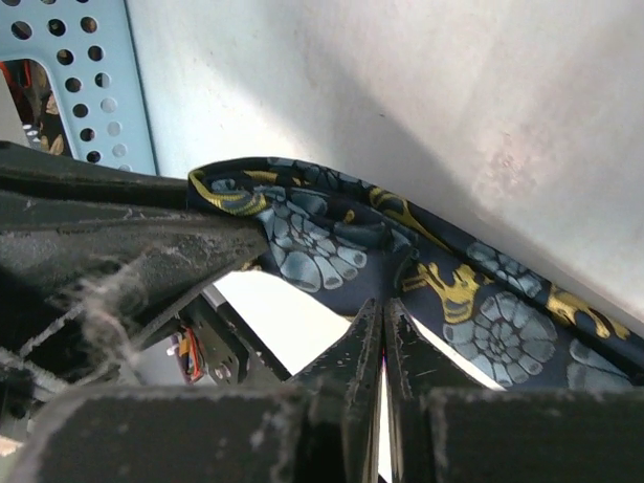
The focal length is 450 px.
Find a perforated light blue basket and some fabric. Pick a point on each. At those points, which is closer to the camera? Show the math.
Perforated light blue basket: pixel (70, 34), depth ≈ 23.4 cm
Fabric: pixel (359, 246), depth ≈ 15.2 cm
Depths: 15.2 < 23.4
Answer: fabric
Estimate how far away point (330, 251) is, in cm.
15.3
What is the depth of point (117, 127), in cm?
27.9
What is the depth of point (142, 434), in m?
0.032
